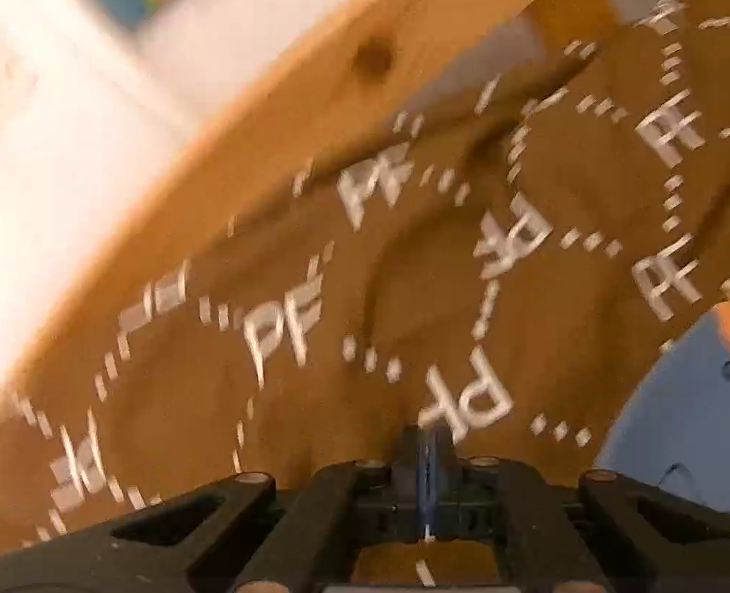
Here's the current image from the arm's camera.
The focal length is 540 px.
* **farther one between pixel x=644, y=186 and pixel x=601, y=11:** Pixel x=601, y=11
* **depth reading for pixel x=19, y=148:** 31.2 cm
* **pixel x=324, y=95 distance from lens:** 28.8 cm
* **depth to pixel x=728, y=384:** 16.9 cm
* **pixel x=294, y=478 z-depth:** 19.2 cm
